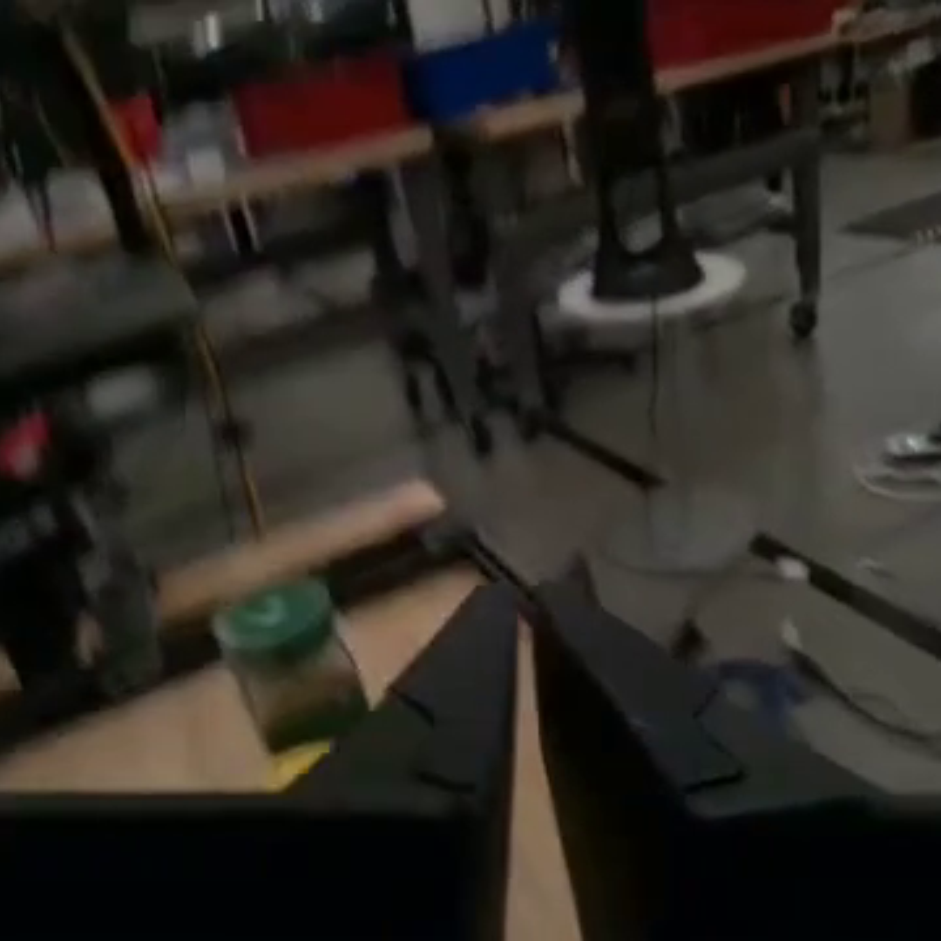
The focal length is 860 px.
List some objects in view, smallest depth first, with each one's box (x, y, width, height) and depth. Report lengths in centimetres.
- glass jar with green lid: [214, 580, 155, 173]; 31.3 cm
- red storage bin: [233, 50, 177, 107]; 244.2 cm
- blue storage bin: [408, 18, 154, 105]; 251.5 cm

